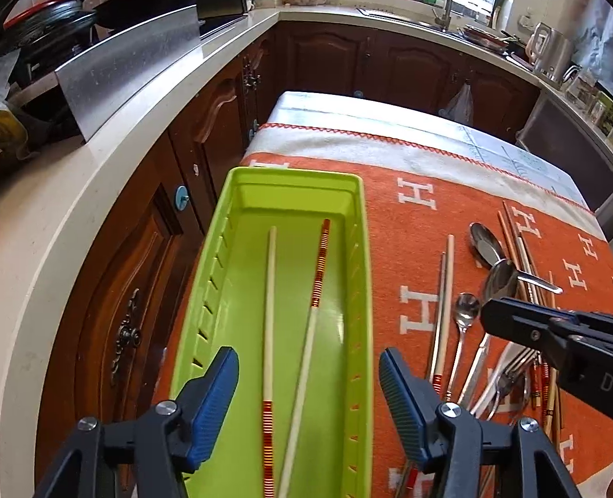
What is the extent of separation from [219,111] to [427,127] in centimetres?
38.2

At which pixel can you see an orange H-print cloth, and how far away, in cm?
(404, 227), 27.9 cm

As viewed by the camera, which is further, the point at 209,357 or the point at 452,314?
the point at 452,314

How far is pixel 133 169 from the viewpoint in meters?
0.227

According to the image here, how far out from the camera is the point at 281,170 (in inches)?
9.82

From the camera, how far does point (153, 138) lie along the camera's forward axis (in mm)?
252

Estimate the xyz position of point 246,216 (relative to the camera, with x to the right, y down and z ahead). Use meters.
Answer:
(-0.058, -0.032, 0.270)

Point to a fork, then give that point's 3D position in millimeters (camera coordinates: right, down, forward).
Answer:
[513, 365], at (182, 95, 184)

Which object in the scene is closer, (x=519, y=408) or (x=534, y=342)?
(x=534, y=342)

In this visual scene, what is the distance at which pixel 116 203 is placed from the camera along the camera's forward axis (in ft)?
0.761

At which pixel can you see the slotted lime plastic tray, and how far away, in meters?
(365, 291), 0.184 meters

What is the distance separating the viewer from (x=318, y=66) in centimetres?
93.0

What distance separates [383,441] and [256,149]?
33.9 centimetres

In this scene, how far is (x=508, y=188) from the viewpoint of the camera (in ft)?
1.128

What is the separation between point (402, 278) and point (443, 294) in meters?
0.042

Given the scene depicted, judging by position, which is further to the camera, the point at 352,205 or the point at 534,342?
the point at 352,205

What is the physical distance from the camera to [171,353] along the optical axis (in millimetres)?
193

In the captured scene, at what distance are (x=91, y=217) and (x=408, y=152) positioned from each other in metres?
0.372

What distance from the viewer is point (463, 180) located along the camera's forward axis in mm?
337

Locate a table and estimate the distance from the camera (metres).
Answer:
[399, 120], 0.426 metres

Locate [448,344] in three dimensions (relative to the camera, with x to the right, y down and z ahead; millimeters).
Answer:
(120, 77, 207)
